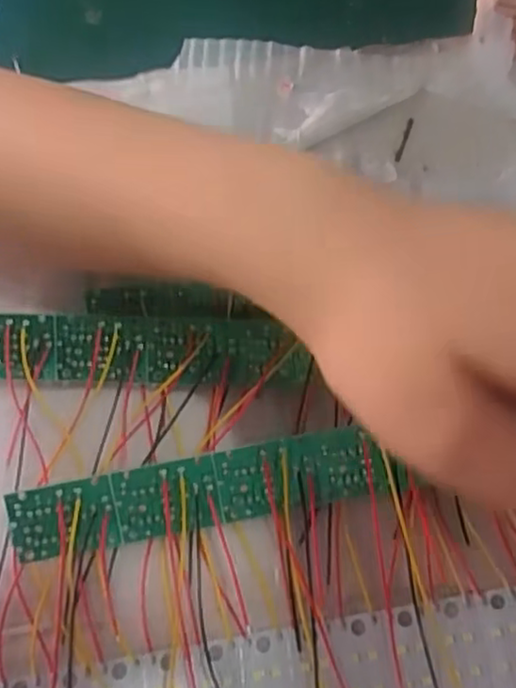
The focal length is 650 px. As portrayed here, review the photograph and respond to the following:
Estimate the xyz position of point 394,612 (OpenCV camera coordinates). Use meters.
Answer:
(0.047, 0.091, 0.222)

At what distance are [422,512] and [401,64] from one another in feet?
0.699

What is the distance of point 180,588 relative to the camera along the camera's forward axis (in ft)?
0.770

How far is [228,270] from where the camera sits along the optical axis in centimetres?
18.6

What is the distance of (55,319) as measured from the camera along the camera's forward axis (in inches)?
10.25

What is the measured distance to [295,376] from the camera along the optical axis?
245 mm

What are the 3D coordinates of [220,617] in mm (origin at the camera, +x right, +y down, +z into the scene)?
(-11, 93, 231)

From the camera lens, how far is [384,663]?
0.216 meters

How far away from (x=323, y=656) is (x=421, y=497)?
0.061m

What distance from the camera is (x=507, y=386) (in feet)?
0.438

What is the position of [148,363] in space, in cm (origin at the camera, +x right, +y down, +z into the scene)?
(-4.0, 0.7, 25.7)

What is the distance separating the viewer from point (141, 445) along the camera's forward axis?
258mm

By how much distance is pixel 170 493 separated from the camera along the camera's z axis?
23.5 cm

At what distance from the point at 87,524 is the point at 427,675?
0.125m

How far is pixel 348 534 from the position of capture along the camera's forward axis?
23.1 centimetres

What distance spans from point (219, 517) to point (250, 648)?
44mm

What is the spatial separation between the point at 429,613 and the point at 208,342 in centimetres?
12.4

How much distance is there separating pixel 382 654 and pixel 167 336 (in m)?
0.135
